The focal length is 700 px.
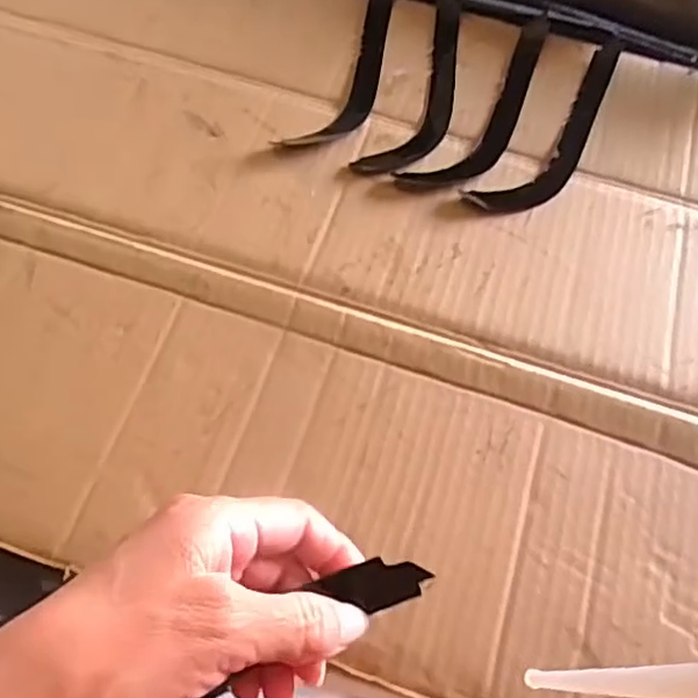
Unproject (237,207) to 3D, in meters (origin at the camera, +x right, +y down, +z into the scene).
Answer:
(-0.071, -0.089, 0.446)

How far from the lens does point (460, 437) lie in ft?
1.257

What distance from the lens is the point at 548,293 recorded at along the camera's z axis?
0.437 m

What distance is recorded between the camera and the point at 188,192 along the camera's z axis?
448 millimetres

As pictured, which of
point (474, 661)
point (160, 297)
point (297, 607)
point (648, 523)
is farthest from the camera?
point (160, 297)

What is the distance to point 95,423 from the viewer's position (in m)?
0.371

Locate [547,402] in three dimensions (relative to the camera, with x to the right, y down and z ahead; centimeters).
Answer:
(11.1, 3.0, 39.7)

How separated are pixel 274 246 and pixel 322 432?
0.407ft

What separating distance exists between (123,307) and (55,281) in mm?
45

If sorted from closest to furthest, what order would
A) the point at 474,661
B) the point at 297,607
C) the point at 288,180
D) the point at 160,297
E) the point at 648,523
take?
the point at 297,607, the point at 474,661, the point at 648,523, the point at 160,297, the point at 288,180

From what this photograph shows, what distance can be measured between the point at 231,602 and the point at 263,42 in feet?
1.495

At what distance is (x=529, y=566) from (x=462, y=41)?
15.60 inches

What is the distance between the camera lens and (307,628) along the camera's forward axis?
207 mm

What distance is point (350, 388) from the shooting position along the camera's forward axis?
39.1 centimetres

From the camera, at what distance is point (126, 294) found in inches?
16.10

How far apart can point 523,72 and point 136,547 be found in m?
0.468

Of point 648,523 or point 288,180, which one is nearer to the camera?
point 648,523

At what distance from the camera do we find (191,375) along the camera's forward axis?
1.273 ft

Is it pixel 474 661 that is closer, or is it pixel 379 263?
pixel 474 661

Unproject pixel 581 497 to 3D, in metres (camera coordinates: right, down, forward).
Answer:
(0.123, 0.079, 0.375)

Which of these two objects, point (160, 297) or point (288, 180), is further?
point (288, 180)

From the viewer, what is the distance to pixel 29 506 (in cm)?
34.8

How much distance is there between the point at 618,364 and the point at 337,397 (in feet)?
0.540
